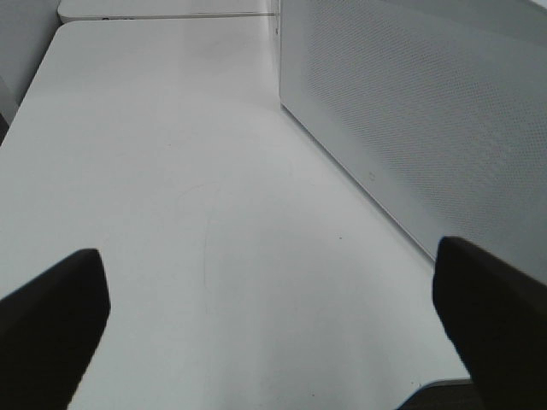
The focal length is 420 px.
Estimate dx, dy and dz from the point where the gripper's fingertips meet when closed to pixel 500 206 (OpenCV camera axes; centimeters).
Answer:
(16.0, -1.8, 17.7)

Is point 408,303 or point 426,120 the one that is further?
point 408,303

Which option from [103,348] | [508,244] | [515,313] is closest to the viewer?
[515,313]

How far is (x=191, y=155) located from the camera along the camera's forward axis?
49.3cm

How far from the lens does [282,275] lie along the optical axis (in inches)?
15.53

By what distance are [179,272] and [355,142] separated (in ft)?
0.702

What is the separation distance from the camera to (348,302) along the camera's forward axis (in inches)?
14.84

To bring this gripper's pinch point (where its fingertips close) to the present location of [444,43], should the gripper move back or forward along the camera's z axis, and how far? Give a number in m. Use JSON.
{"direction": "forward", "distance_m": 0.164}

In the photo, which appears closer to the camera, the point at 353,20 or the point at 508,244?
the point at 508,244

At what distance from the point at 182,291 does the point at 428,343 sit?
0.217 m

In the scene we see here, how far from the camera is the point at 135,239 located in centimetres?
42.0

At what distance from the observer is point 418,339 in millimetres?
356

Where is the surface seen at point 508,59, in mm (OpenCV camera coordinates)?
(138, -74, 249)

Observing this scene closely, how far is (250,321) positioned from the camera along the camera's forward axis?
36.7cm

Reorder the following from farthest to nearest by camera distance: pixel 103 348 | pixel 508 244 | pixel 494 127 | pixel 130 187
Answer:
pixel 130 187 > pixel 103 348 > pixel 508 244 > pixel 494 127

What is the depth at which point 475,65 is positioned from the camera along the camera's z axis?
0.887 feet

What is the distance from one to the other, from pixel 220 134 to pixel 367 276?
244 millimetres

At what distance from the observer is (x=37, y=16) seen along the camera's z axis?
62.9 cm

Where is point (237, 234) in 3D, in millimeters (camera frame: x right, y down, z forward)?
(-35, 48, 424)

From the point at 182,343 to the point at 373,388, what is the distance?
15.8 cm

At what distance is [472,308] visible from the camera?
10.5cm

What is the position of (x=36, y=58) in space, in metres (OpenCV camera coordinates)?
(-0.343, -0.186, 0.620)

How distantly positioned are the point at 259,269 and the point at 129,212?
152mm

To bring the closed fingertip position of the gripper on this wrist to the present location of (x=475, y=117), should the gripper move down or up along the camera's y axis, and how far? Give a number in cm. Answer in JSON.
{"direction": "up", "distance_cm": 7.8}

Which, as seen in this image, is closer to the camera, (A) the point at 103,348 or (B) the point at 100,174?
(A) the point at 103,348

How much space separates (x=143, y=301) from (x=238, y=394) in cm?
11.7

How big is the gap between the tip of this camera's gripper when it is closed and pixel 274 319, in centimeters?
26.1
